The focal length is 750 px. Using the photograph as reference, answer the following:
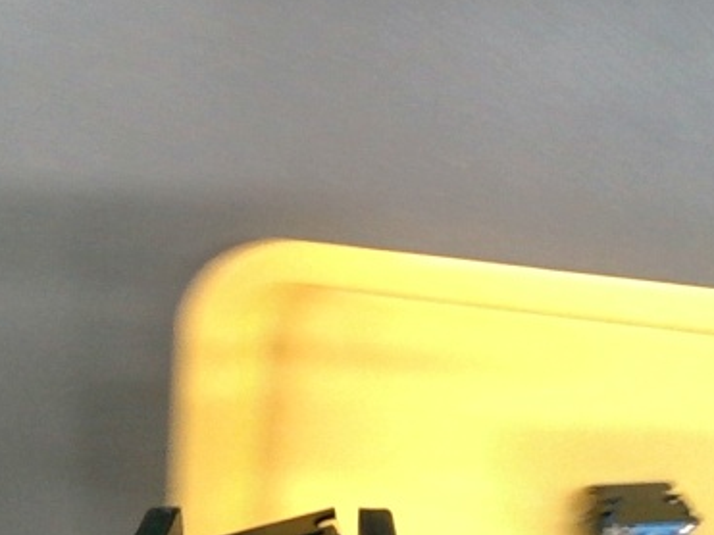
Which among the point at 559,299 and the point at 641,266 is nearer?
the point at 559,299

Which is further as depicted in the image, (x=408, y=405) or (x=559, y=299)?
(x=408, y=405)

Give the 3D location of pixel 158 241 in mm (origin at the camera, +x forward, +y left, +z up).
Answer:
(277, 75, 10)

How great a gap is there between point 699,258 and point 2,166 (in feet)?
0.85

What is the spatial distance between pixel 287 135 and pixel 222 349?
0.08 meters

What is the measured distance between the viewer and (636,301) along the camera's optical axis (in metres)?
0.25

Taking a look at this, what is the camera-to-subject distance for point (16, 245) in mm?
278

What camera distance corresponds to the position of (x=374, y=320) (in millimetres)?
281

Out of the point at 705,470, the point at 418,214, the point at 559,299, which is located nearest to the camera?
the point at 559,299

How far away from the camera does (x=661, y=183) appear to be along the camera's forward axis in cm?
27.0

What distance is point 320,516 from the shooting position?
0.15 metres

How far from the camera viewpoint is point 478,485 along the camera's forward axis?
0.30m

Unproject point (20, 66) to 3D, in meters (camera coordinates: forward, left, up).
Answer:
(0.263, 0.122, 0.073)

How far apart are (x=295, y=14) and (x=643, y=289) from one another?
0.486ft

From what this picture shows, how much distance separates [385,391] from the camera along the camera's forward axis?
0.29 meters

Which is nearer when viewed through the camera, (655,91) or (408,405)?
(655,91)

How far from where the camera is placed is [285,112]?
0.871 ft

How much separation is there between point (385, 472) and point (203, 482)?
0.241ft

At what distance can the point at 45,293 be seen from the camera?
0.929 feet

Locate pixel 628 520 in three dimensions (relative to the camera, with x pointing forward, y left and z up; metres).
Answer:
(0.275, -0.099, -0.093)

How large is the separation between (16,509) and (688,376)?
0.28 metres

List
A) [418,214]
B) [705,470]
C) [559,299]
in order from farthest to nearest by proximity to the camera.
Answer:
[705,470], [418,214], [559,299]

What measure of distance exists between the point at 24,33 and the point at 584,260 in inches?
8.55
